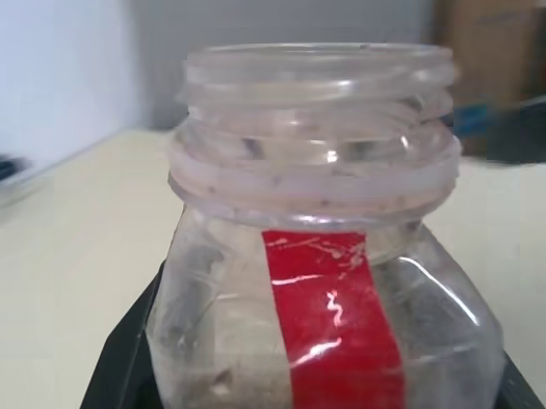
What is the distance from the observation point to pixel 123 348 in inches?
2.64

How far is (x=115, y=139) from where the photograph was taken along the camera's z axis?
0.812 metres

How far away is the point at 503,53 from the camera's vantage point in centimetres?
88.3

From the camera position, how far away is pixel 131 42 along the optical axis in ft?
2.862

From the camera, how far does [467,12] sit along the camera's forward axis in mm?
890

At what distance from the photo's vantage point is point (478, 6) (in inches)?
34.78

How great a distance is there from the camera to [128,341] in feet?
0.224

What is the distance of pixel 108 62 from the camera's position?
832 mm
